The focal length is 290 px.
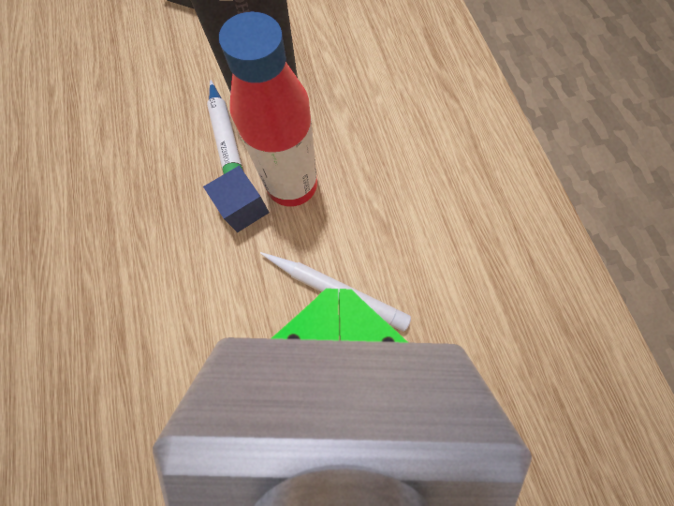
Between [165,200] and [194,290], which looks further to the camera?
[165,200]

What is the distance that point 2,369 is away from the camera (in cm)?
23.2

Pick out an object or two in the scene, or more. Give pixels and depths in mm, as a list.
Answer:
- cube (236,199): 236 mm
- bottle (270,108): 162 mm
- marker (326,282): 239 mm

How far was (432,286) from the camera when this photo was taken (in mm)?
254

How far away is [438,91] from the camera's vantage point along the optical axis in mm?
308

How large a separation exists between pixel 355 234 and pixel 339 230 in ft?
0.05

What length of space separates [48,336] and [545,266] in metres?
0.43

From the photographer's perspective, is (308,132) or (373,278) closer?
(308,132)

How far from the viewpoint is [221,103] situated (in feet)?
0.93

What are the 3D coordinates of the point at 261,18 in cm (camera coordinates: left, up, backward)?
(3.7, 11.5, -14.3)

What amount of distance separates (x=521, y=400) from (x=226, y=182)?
11.65 inches

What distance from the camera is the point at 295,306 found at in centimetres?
24.8

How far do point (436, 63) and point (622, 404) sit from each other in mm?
359

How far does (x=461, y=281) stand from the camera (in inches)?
10.07

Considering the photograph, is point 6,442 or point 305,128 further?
point 6,442

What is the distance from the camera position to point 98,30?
1.062 feet

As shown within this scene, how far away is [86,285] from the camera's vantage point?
0.25m

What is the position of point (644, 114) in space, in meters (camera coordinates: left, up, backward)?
(-1.159, 0.520, -1.098)
